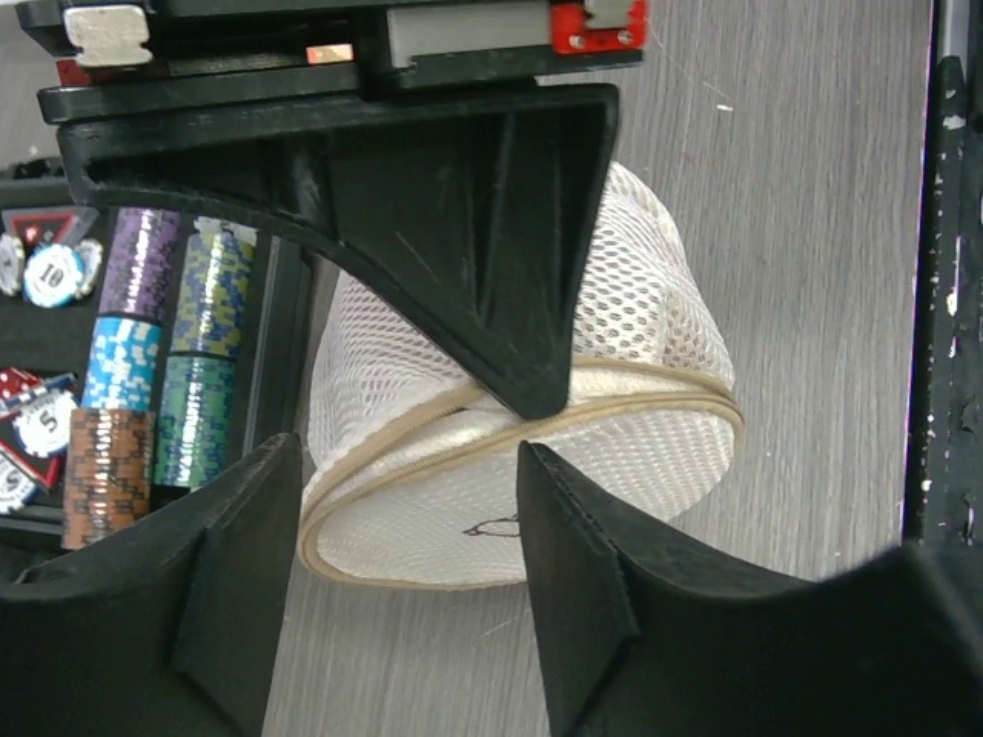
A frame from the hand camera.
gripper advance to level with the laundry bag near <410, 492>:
1.5 centimeters
